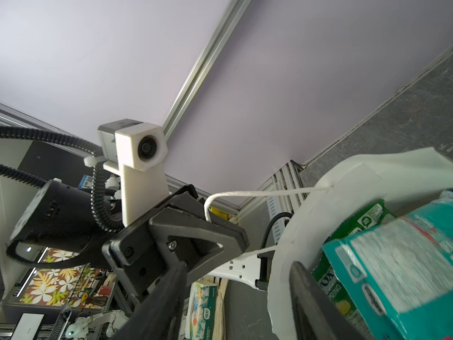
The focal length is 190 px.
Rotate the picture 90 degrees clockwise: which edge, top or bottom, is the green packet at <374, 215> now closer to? bottom
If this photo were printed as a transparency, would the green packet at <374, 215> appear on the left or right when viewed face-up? right
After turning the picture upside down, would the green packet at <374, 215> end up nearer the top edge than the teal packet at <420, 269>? no
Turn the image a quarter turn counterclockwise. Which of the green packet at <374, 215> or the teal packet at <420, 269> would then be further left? the green packet
